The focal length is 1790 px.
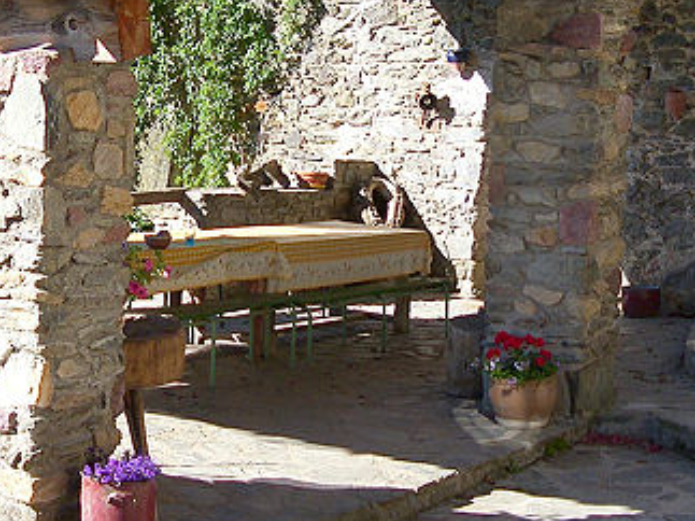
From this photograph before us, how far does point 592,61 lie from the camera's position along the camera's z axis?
9.03 m

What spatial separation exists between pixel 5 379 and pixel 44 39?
1.27m

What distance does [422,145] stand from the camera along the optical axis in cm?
1297

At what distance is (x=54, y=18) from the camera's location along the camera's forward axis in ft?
20.8

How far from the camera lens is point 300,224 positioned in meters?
11.3

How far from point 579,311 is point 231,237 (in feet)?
5.94

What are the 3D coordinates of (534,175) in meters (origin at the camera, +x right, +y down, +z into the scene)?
(0.88, -0.41, 9.22)

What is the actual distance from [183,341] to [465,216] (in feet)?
19.0

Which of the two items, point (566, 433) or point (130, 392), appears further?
point (566, 433)

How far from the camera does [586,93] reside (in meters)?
9.05

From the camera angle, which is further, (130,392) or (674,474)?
(674,474)

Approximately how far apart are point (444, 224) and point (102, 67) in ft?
22.0

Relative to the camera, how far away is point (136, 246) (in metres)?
8.17

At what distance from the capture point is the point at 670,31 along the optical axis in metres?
12.7

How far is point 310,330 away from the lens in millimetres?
11550

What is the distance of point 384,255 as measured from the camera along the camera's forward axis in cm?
1067

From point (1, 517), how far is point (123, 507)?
19.8 inches

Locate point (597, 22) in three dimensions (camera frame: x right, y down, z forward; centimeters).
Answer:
(114, -112, 897)

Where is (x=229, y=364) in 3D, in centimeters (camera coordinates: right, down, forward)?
(-71, 62, 1072)

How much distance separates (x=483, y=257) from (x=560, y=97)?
155 inches
